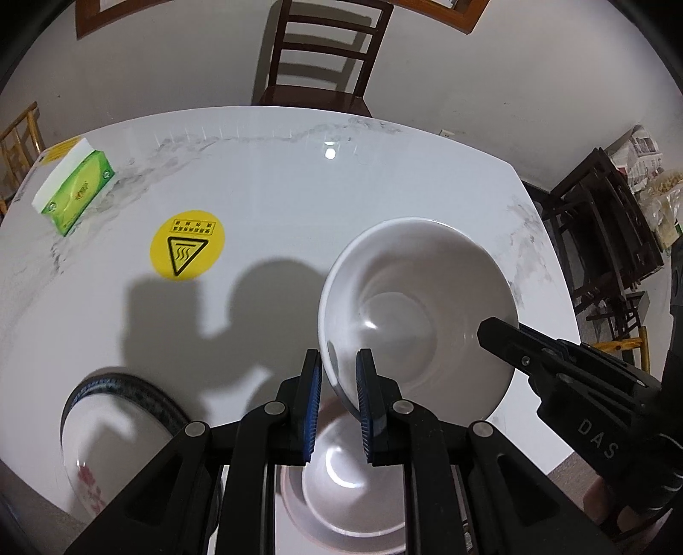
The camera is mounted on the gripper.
Input: How far is the pink-rimmed bowl at (x=346, y=491) located from the spot at pixel (x=495, y=325)?
A: 9.2 centimetres
B: 1.9 centimetres
C: 20.3 centimetres
D: 4.2 centimetres
Output: C
Input: Of the spot at pixel (x=556, y=277) and the white marble table at (x=299, y=192), which is a longer way from the camera?
A: the spot at pixel (x=556, y=277)
B: the white marble table at (x=299, y=192)
Output: A
Input: How far does the camera sit from the round yellow warning sticker at (x=187, y=246)?
A: 63.7 centimetres
B: 26.7 centimetres
C: 41.3 centimetres
Output: B
Input: Determine whether the spot at pixel (x=241, y=101) is positioned at a distance of less than 41 centimetres from the camera.
A: No
B: Yes
Output: A
Input: How far does the camera sit from the pink-rimmed bowl at (x=346, y=491)?
A: 54.1 centimetres
B: 32.6 centimetres
C: 19.6 centimetres
D: 89.9 centimetres
Output: C
Input: The large white bowl at (x=418, y=308) or the spot at pixel (x=495, y=325): which one is nearer the camera?
A: the spot at pixel (x=495, y=325)
B: the large white bowl at (x=418, y=308)
Output: A
Input: How far is the white marble table at (x=299, y=192) from the large white bowl at (x=418, y=308)?
A: 24.0 centimetres
B: 11.2 centimetres
C: 51.5 centimetres
Output: A
